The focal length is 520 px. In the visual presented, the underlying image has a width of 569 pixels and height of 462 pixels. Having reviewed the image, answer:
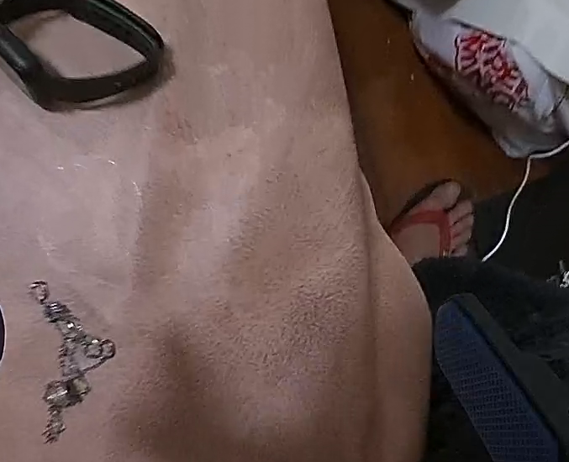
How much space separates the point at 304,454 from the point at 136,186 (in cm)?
13.1

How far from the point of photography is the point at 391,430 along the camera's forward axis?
0.701ft

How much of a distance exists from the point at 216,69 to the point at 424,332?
0.499 ft

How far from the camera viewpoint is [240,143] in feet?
0.678

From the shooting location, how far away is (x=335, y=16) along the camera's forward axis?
661mm

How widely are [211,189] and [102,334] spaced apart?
7.3 cm

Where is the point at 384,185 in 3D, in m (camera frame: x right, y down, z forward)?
(0.129, -0.056, 0.657)

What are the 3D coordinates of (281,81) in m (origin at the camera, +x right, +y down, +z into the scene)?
(0.000, -0.062, 0.210)

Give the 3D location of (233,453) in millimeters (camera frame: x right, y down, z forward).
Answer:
(-18, 92, 199)

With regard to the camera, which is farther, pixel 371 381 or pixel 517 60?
pixel 517 60

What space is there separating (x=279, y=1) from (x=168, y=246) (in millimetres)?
117

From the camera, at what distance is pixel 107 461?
0.193m

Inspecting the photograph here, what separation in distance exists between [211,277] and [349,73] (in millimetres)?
521

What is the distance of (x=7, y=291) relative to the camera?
0.628 ft

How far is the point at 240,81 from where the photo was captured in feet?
0.683

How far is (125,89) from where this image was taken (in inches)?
7.78

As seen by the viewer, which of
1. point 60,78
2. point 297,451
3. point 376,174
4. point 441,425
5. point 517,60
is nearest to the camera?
point 60,78

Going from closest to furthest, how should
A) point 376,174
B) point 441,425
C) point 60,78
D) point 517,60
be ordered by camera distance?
point 60,78, point 441,425, point 517,60, point 376,174

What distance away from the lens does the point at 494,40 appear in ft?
1.670

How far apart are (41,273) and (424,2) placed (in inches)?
22.38

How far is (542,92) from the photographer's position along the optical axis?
1.651 ft

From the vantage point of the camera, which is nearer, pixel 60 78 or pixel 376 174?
pixel 60 78
